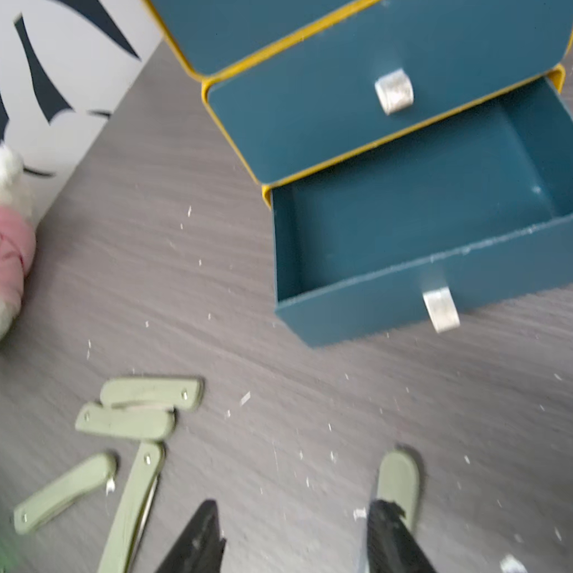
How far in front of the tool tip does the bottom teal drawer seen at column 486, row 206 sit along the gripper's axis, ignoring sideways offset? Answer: 20.7cm in the pointing direction.
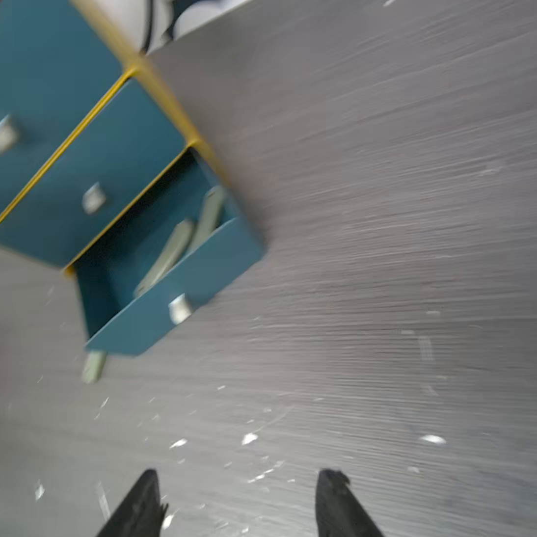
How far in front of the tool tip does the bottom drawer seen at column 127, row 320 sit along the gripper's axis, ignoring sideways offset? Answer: 20.4cm in the pointing direction.
